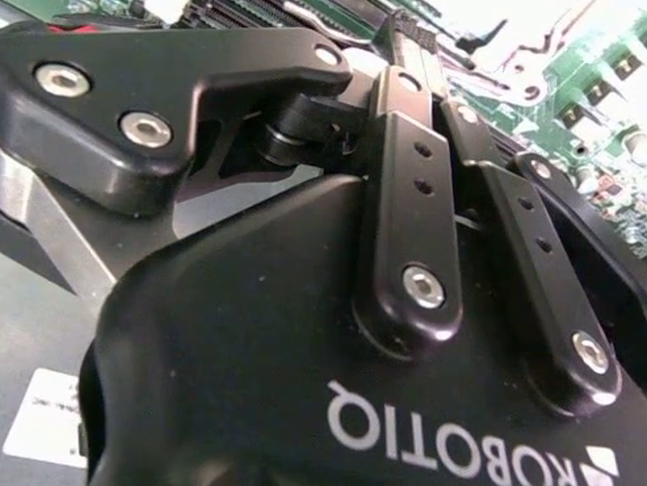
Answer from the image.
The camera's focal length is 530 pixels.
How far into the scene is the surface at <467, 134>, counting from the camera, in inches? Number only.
4.3
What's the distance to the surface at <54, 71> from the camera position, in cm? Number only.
7.0
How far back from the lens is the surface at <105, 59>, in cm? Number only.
7.6
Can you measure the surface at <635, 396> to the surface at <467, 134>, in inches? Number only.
2.3
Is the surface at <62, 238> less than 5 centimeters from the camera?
No.
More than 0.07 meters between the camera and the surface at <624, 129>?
Yes.
